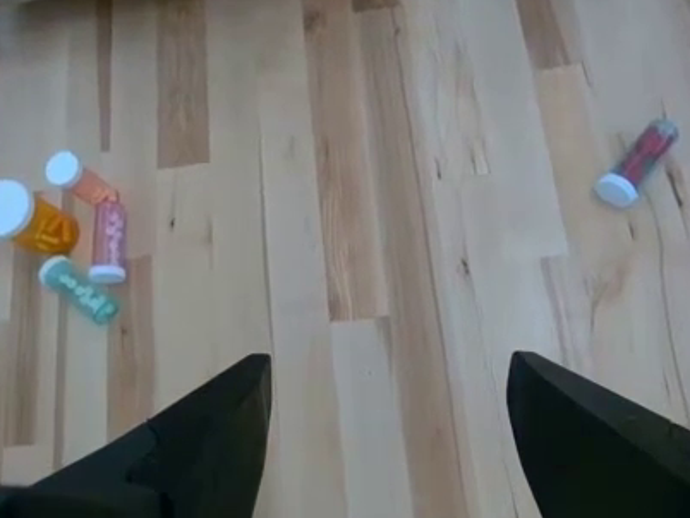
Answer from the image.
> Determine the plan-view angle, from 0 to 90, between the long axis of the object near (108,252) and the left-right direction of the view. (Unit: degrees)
78°
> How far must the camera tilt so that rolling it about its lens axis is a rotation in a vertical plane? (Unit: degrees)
72°
